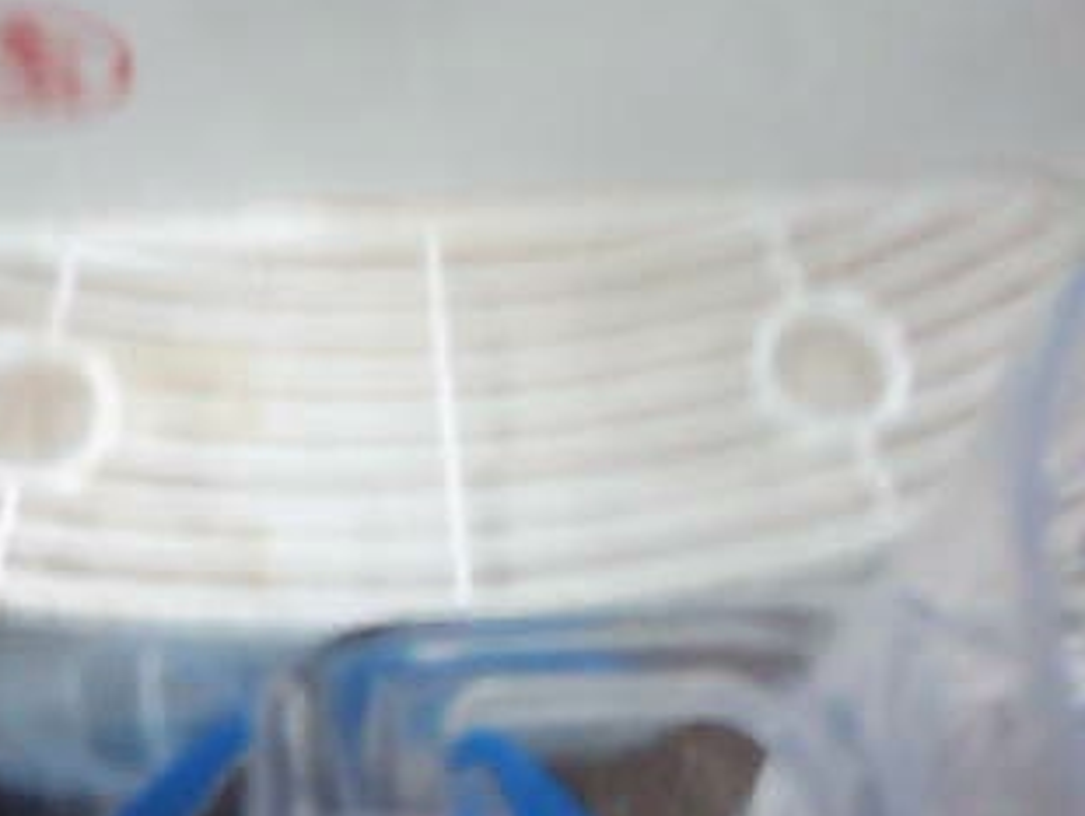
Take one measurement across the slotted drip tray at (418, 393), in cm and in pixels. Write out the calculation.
Real size ≈ 6.2 cm
Opposite edges: (339, 209), (354, 622)
Size in the image = sqrt((354 - 339)^2 + (622 - 209)^2) = 413 px
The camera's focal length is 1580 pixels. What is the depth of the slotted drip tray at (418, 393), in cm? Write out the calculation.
Depth = focal length * real size / size in the image = 1580 * 6.2 / 413 = 23.7 cm
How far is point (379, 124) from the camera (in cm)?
22.0
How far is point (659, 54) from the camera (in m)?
0.208
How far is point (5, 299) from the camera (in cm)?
23.6
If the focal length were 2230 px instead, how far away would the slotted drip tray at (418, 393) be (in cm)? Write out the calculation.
Depth = focal length * real size / size in the image = 2230 * 6.2 / 413 = 33.5 cm
